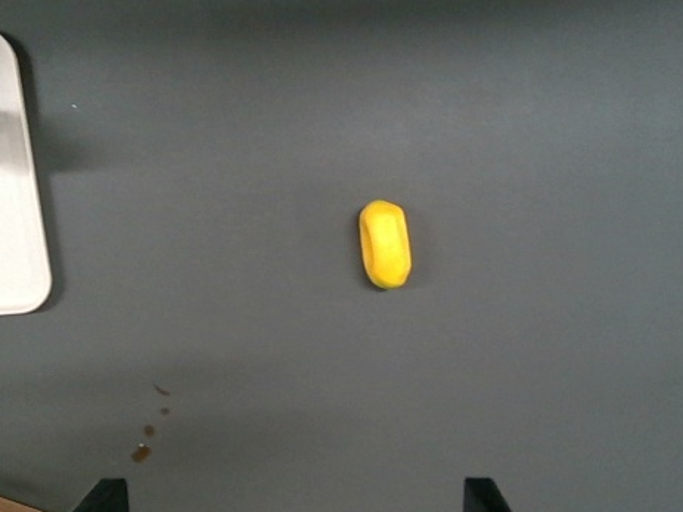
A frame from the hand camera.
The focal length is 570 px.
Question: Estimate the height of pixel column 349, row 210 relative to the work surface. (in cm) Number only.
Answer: 0.0

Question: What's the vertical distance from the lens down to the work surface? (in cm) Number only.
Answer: 55.8

